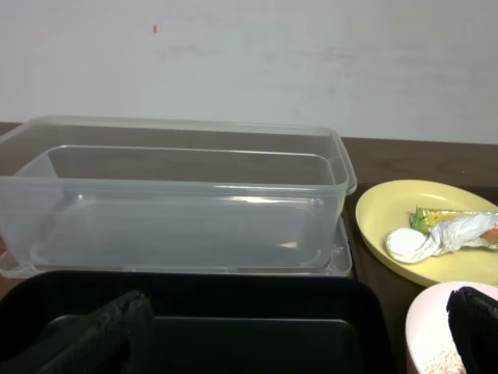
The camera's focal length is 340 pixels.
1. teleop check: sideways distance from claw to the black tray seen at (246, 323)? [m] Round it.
Looks like 0.04 metres to the left.
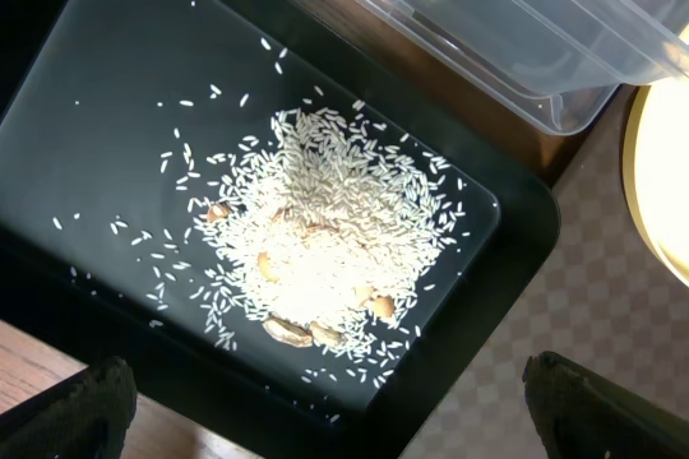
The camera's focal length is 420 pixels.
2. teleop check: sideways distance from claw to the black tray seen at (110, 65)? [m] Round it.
Looks like 0.11 metres to the left.
